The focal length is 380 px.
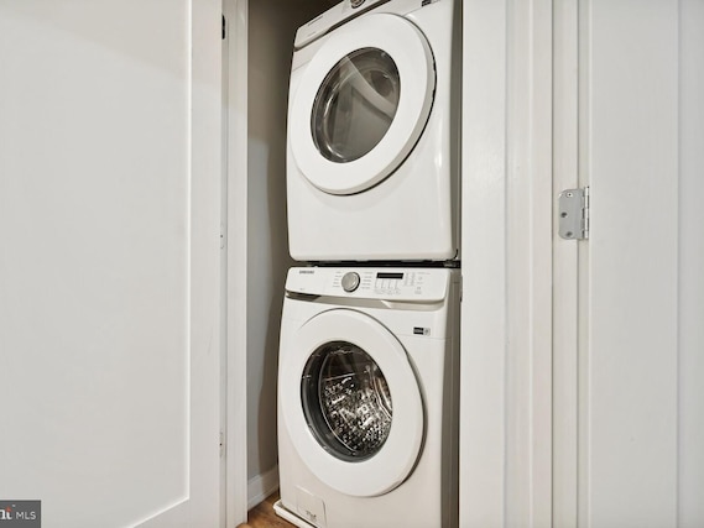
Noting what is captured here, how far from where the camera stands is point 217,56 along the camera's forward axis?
107 centimetres

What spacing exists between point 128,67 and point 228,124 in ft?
1.35

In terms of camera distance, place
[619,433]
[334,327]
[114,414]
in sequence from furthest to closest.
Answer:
[334,327], [114,414], [619,433]

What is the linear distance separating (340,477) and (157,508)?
47cm

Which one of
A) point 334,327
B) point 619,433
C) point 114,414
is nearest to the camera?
point 619,433

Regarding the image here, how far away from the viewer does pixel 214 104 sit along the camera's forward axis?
1.07 m

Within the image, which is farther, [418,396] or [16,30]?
[418,396]

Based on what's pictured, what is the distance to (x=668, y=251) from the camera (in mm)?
592

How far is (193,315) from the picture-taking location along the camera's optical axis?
1.01 metres

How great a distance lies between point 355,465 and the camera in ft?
3.53

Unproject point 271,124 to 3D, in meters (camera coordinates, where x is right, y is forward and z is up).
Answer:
(-0.33, 1.56, 0.57)

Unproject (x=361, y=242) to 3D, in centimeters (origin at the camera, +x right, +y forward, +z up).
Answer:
(3, 114, 6)

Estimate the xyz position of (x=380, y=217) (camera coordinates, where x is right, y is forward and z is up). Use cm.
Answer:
(8, 109, 13)

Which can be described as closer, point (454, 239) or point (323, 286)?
point (454, 239)

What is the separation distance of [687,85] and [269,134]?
4.30 ft

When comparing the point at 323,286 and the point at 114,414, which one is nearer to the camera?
the point at 114,414

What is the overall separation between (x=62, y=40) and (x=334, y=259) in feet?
2.68

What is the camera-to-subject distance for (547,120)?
28.3 inches

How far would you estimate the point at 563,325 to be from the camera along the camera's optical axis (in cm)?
70

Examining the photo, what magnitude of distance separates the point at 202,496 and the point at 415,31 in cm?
139

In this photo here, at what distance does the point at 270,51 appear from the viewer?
5.10 feet

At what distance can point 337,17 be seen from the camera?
1.27m

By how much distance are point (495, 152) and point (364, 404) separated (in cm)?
84
